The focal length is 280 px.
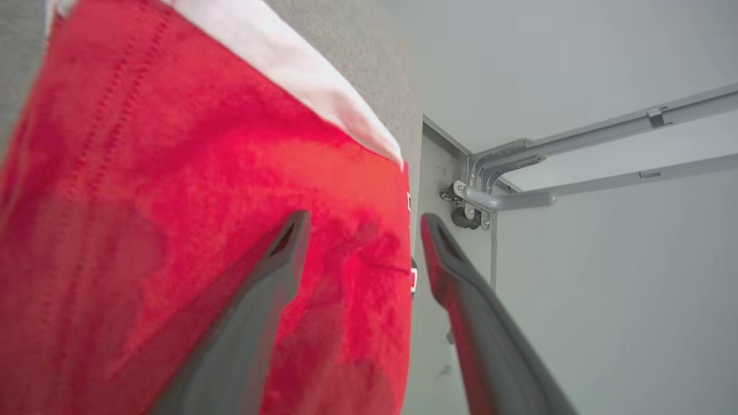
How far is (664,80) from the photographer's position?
0.556 m

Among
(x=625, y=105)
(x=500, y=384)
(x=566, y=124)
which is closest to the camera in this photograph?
(x=500, y=384)

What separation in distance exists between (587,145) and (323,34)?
76.8 cm

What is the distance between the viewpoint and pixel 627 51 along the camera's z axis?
51.9 cm

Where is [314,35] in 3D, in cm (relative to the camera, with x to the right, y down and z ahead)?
(-3.8, -12.2, 20.3)

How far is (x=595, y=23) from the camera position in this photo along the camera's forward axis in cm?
48.5

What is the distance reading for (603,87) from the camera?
23.86 inches

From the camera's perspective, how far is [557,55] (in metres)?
0.561

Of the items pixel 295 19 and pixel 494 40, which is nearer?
pixel 295 19

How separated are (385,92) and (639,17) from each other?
1.780ft

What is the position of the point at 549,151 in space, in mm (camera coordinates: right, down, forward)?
(502, -145, 766)

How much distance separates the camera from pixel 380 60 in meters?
0.263

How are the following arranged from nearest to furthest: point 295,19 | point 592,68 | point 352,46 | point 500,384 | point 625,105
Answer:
1. point 500,384
2. point 295,19
3. point 352,46
4. point 592,68
5. point 625,105

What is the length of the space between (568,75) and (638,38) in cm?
12.7

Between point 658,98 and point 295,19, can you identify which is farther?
point 658,98

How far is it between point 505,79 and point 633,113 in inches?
12.30

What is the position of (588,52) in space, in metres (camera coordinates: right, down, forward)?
(0.440, -0.300, 0.541)

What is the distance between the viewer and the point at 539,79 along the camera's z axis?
623mm

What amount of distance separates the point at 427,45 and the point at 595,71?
14.18 inches

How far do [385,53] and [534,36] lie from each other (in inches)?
17.31

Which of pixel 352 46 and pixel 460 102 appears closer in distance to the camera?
pixel 352 46

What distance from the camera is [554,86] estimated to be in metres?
0.630

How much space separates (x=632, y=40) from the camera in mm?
498
